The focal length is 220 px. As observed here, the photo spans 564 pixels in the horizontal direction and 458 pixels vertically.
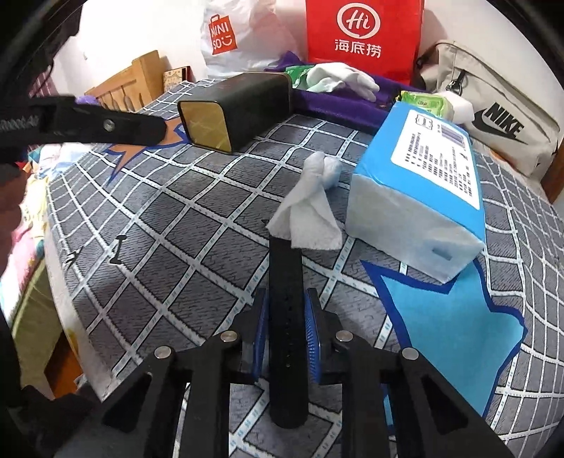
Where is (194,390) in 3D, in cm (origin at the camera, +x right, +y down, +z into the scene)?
(-2.7, 4.4, 4.8)

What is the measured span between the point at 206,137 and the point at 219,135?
0.085 feet

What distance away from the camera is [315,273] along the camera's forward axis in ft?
0.426

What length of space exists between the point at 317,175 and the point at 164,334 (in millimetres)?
151

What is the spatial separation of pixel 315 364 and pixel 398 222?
0.287 feet

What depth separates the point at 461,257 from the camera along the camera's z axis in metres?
0.097

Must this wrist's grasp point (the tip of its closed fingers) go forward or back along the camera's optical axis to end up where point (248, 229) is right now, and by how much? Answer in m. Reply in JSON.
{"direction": "forward", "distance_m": 0.023}

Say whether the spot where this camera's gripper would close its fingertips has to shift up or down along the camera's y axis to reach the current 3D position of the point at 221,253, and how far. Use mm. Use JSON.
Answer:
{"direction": "up", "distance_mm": 27}

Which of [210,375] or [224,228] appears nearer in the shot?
[210,375]

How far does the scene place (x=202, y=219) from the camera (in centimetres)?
15.9

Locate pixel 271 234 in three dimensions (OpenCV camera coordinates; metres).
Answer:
(-0.010, -0.004, 0.145)

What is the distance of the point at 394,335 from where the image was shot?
0.346ft

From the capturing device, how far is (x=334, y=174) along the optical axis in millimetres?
160

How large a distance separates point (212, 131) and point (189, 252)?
0.428 ft

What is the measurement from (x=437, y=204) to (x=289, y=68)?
0.376m

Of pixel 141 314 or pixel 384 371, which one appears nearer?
pixel 384 371

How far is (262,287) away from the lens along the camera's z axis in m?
0.127

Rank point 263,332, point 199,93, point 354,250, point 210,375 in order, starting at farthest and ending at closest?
1. point 199,93
2. point 354,250
3. point 263,332
4. point 210,375

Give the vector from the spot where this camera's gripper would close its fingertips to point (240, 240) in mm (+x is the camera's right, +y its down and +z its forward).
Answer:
(-33, -36, 18)

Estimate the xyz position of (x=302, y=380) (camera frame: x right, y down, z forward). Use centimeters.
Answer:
(0.8, 7.2, 9.4)

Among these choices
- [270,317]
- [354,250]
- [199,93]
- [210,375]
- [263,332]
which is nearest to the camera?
[210,375]

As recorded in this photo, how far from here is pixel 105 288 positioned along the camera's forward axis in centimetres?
12.6

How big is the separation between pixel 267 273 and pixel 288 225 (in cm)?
3.4

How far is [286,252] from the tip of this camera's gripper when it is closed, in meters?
0.030

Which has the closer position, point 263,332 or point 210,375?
point 210,375

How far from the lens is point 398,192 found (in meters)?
0.098

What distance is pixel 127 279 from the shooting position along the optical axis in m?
0.132
